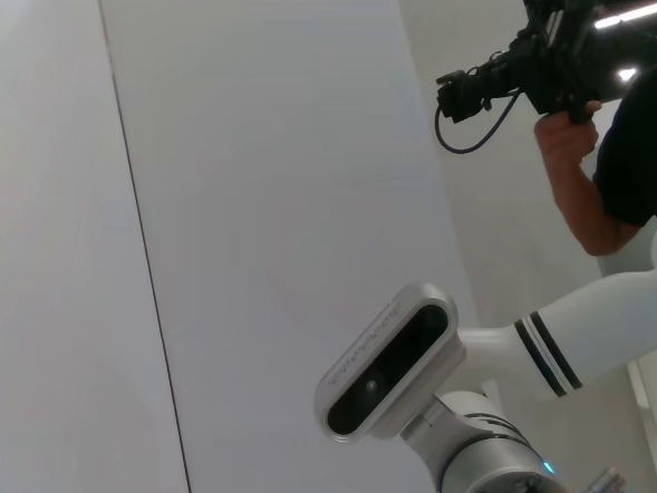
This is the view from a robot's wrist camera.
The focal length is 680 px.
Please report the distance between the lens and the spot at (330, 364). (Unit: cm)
~77.9 cm
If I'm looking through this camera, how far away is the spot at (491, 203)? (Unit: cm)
~167.7 cm
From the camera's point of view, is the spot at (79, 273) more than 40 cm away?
Yep
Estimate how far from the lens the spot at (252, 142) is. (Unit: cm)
~82.0 cm
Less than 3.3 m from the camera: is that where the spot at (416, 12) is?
Yep
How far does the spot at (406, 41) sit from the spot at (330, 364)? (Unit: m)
~0.398 m
